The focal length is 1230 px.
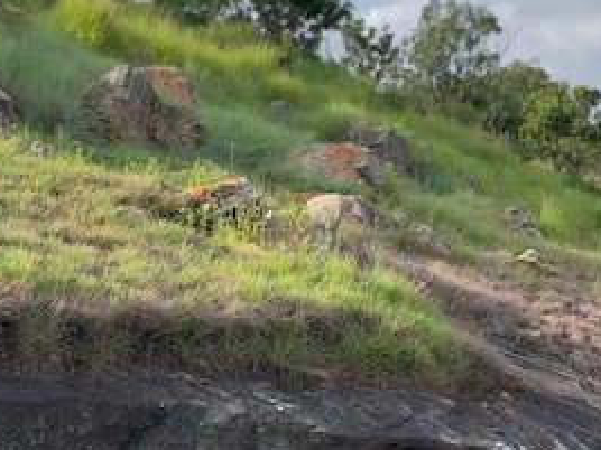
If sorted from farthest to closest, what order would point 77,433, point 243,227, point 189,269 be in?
point 243,227, point 189,269, point 77,433

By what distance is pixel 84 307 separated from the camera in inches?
161

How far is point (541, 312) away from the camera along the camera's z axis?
7155 millimetres

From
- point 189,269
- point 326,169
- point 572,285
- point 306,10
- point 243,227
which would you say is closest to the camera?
point 189,269

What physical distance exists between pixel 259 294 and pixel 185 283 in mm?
299

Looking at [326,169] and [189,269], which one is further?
[326,169]

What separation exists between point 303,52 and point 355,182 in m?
8.02

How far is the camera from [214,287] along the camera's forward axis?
4695 millimetres

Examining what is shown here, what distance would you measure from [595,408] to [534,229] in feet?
23.9

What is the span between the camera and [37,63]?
9.67 metres

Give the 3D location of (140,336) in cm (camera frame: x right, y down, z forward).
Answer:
(-55, 38, 424)

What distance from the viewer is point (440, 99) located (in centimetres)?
2092

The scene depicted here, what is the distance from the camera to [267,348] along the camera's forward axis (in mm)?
4544

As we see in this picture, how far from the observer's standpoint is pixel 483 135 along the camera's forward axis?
18.5 m

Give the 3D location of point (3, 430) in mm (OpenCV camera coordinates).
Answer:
(-866, 600, 3606)

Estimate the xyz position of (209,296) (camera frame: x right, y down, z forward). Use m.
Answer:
(-0.34, 0.27, 4.58)

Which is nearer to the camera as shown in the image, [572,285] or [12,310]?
[12,310]

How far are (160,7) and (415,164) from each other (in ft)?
14.3

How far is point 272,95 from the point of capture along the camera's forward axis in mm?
14260

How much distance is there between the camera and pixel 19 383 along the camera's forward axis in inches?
147

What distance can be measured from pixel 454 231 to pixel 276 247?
4654 mm

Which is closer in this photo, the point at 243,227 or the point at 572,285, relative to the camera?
the point at 243,227

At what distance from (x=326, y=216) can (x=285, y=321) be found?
2.74 meters
